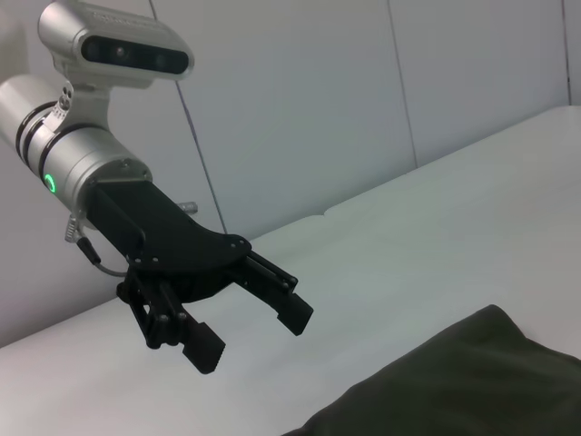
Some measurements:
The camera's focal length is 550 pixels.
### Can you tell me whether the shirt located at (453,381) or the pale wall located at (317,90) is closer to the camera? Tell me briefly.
The shirt sits closer.

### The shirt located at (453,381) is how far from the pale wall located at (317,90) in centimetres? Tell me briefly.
About 56 cm, straight-line.

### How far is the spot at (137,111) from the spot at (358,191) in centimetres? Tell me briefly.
Straight line: 39 cm.

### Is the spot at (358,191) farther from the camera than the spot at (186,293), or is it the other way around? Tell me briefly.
My answer is the spot at (358,191).

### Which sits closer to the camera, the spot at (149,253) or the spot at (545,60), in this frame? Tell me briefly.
The spot at (149,253) sits closer.

